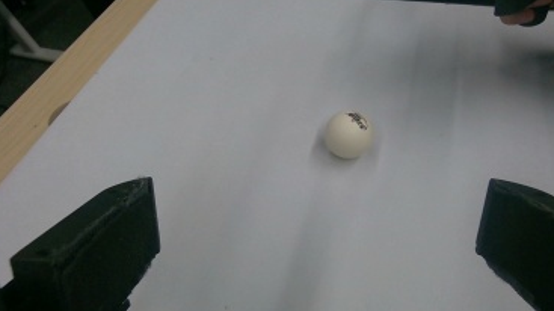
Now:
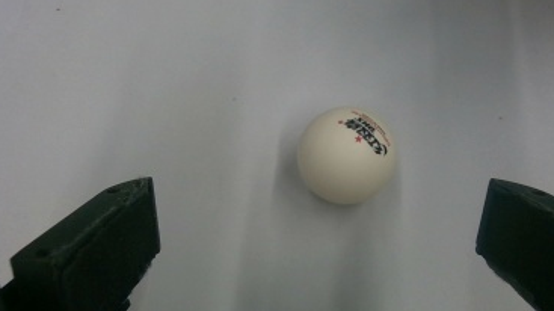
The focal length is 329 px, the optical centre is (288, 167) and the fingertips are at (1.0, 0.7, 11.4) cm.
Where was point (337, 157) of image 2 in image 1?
[343, 129]
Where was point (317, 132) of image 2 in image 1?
[335, 118]
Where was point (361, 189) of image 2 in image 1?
[353, 145]
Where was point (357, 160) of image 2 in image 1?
[352, 131]
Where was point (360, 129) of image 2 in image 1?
[354, 116]
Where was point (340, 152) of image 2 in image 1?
[344, 126]
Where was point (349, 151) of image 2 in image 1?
[348, 126]
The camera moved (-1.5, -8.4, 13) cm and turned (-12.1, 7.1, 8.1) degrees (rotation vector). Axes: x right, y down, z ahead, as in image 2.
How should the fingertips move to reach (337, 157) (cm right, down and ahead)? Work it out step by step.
In image 1: (343, 129)
Lens distortion: small
With the camera's turn undone = (343, 129) rotated by (12.1, -7.1, -8.1) degrees = (292, 52)
Parallax in y = 52 - 157 = -105 px
Pixels from centre = 52 - 167 = -115 px
Depth = (focal length * move down - pixels from centre * move ahead) / parallax = (329 * (-8.4) - (-115) * 13) / (-105) = (-2763.6 - (-1495)) / (-105) = -1268.6 / (-105) = 12.1 cm
Right of the camera = (x - centre x) * depth / focal length = (337 - 288) * 12.1 / 329 = 1.8 cm
Down from the camera = (y - centre y) * depth / focal length = (157 - 167) * 12.1 / 329 = -0.4 cm
Offset = (right, down, depth) - fingertips = (1.8, -0.4, 12.1) - (1.0, 0.7, 11.4) = (0.8, -1.1, 0.7) cm
Between the fingers? maybe
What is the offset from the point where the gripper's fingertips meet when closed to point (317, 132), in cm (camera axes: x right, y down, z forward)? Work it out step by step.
In image 1: (335, 118)
Lens distortion: small
With the camera's turn undone = (335, 118) rotated by (12.1, -7.1, -8.1) degrees = (283, 41)
Parallax in y = 41 - 132 = -91 px
Pixels from centre = 41 - 167 = -126 px
Depth = (focal length * move down - pixels from centre * move ahead) / parallax = (329 * (-8.4) - (-126) * 13) / (-91) = (-2763.6 - (-1638)) / (-91) = -1125.6 / (-91) = 12.4 cm
Right of the camera = (x - centre x) * depth / focal length = (317 - 288) * 12.4 / 329 = 1.1 cm
Down from the camera = (y - centre y) * depth / focal length = (132 - 167) * 12.4 / 329 = -1.3 cm
Offset = (right, down, depth) - fingertips = (1.1, -1.3, 12.4) - (1.0, 0.7, 11.4) = (0.1, -2.0, 1.0) cm
Between the fingers? no
